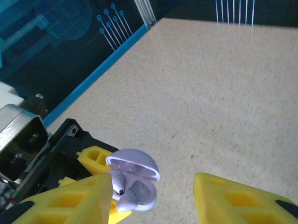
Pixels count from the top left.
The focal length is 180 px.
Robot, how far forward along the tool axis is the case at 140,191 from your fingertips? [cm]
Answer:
~3.5 cm.
